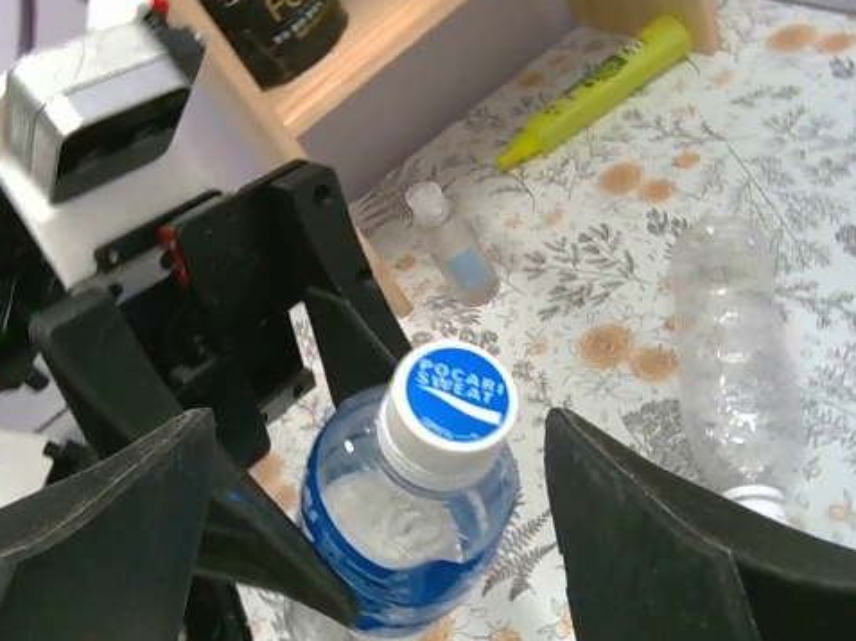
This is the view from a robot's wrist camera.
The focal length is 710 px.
Query: Dragging both straight at the camera, does the white cap at (449, 408) reach it after the small bottle at (458, 252)?
1. no
2. yes
Result: 1
Query: If the camera's near clipping plane were pushed steadily outward, which of the Pocari bottle at (410, 491) or the small bottle at (458, 252) would get clipped first?
1. the Pocari bottle
2. the small bottle
Result: 1
